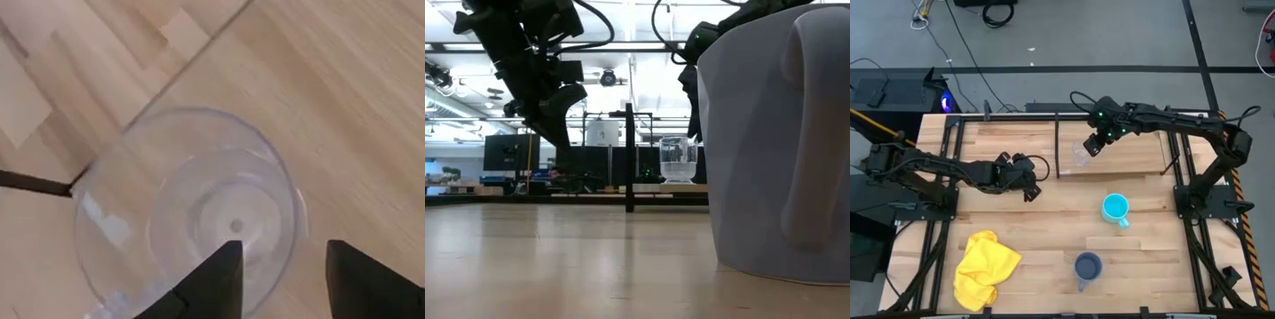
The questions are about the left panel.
left or right of the jaws: the cup seen at (236, 210)
Answer: left
The cup seen at (236, 210): how far in front of the fingers, along the direction the hand points?
Answer: 3.6 in
